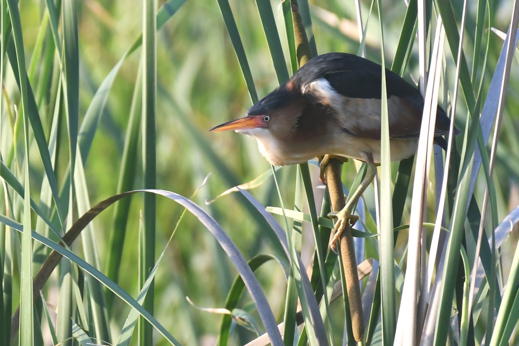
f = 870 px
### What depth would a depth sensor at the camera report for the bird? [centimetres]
101.0cm

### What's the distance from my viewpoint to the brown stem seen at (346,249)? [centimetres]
81.3cm

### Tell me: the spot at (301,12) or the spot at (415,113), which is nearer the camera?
the spot at (301,12)

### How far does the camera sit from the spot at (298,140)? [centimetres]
95.3cm

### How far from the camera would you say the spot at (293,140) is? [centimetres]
95.3cm

